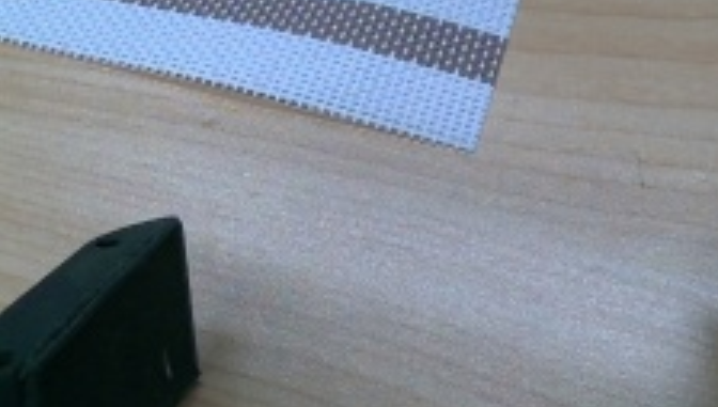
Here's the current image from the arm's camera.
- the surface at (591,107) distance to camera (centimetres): 12.0
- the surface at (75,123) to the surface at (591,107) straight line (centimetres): 9.0
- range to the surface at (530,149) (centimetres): 11.6
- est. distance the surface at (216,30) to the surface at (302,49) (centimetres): 1.7
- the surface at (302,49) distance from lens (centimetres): 12.9
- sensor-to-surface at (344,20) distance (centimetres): 13.2
